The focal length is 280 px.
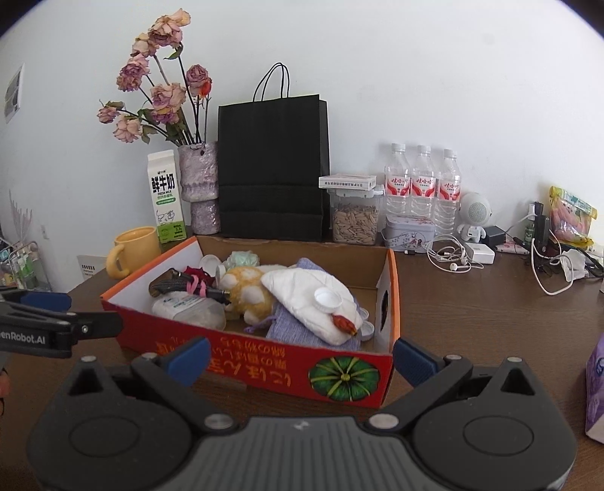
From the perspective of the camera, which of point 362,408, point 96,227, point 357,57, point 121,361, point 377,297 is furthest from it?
point 96,227

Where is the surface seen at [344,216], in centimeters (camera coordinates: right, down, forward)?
(8.9, -11.9, 58.5)

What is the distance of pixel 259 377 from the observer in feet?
0.80

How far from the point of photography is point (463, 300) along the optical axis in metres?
0.39

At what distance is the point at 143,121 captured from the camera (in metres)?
0.57

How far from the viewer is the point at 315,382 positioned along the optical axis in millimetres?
227

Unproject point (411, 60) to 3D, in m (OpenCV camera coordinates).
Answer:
(0.260, -0.505, 0.490)

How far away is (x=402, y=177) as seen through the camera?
0.59 metres

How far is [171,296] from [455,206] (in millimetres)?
610

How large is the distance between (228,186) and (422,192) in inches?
17.92

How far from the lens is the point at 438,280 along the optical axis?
1.482 ft

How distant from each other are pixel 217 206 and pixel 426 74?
24.55 inches

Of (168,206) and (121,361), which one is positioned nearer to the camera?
(121,361)

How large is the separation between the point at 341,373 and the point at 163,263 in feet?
1.01

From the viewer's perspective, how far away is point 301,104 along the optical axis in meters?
0.51

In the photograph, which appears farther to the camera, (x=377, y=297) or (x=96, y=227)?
(x=96, y=227)

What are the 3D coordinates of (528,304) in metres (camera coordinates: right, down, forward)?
(0.382, 0.053, 0.359)

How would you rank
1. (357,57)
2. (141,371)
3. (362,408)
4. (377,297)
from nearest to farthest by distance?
(141,371), (362,408), (377,297), (357,57)

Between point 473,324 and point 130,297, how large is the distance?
1.517 ft

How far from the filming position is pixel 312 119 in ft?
1.69

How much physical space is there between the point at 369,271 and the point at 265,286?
182 mm

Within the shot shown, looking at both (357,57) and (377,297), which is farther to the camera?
(357,57)

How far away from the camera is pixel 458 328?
0.33 meters
